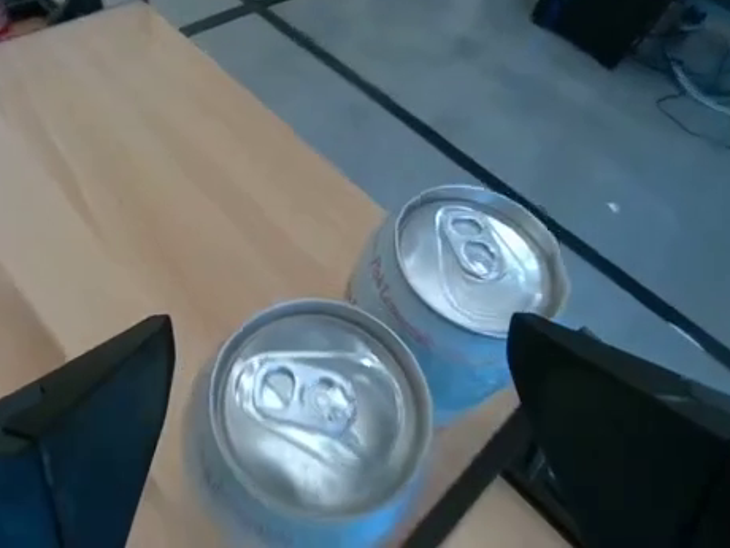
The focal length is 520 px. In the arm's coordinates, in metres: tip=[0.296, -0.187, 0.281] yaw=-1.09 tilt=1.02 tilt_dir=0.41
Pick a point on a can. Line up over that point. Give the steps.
Can: pixel (310, 412)
Spot straight below the gripper: (328, 382)
Error right in the image ≈ -0.004 m
Error up in the image ≈ -0.007 m
Image right, in the arm's axes = (cos(yaw), sin(yaw)) = (cos(-1.09), sin(-1.09)) = (0.462, -0.887)
Image up, in the arm's axes = (-sin(yaw), cos(yaw)) = (0.887, 0.462)
Move = error right × image right + error up × image up = -0.004 × (0.462, -0.887) + (-0.007) × (0.887, 0.462) = (-0.008, 0.000) m
Target = tip + move = (0.296, -0.187) + (-0.008, 0.000) = (0.288, -0.187) m
Length of the move = √((-0.008)² + 0.000²) = 0.008 m
Lined up before moving (within 0.02 m)? 0.008 < 0.02, so yes
